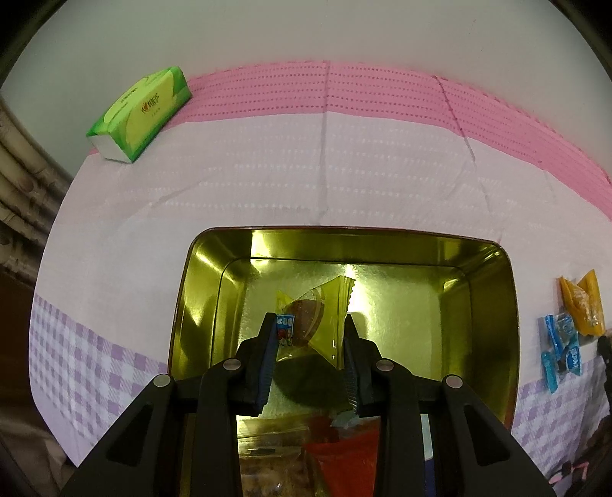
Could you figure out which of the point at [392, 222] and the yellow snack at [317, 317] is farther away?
the point at [392, 222]
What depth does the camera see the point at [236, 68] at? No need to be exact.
0.26 m
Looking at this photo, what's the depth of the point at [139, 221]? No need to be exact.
0.18 m
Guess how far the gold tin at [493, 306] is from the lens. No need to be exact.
0.11 m
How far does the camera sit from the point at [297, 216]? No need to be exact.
0.17 m
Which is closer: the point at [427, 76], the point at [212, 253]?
the point at [212, 253]
